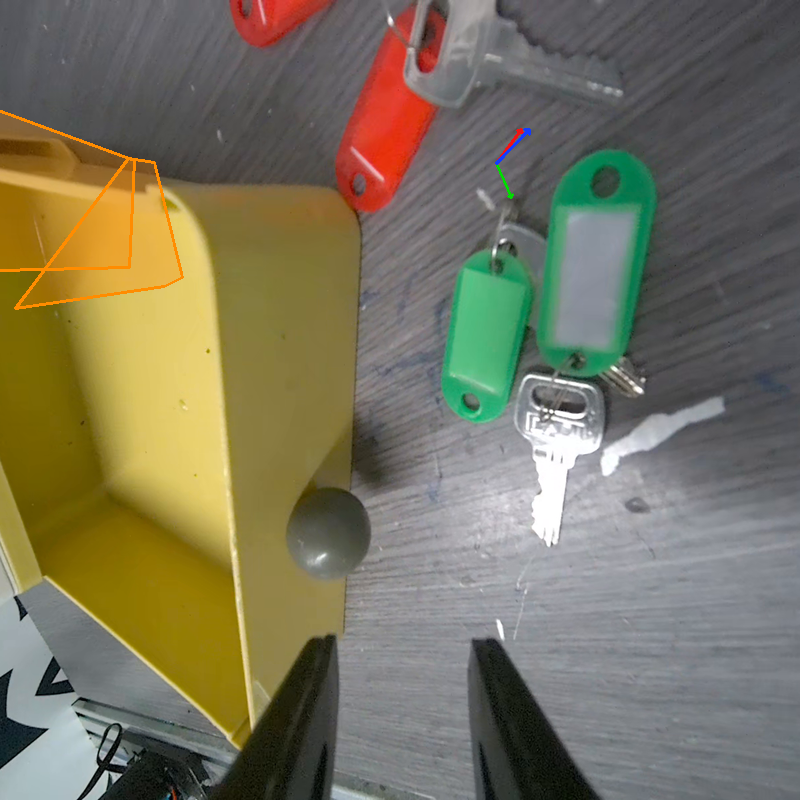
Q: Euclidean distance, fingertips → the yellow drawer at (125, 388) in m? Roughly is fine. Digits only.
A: 0.23
